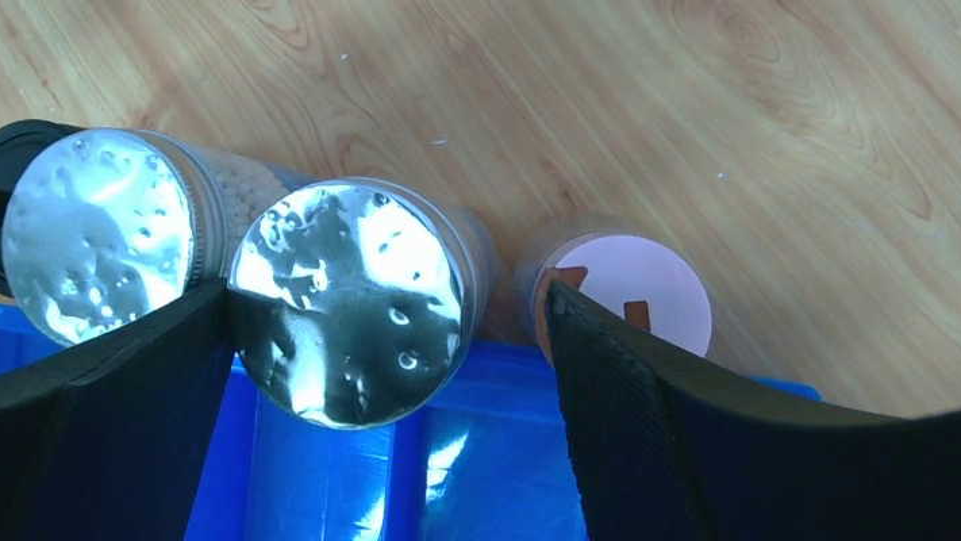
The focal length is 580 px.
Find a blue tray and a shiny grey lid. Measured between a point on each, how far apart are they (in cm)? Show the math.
Blue tray: pixel (456, 474), depth ≈ 27.0 cm
Shiny grey lid: pixel (353, 341), depth ≈ 12.7 cm
Offset in the image plane ≈ 9.9 cm
Depth offset = 27.0 - 12.7 = 14.3 cm
Total distance = √(offset in the image plane² + depth offset²) = √(9.9² + 14.3²) = 17.4 cm
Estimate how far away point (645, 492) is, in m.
0.082
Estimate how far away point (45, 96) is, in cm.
32.2
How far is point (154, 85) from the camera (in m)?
0.308
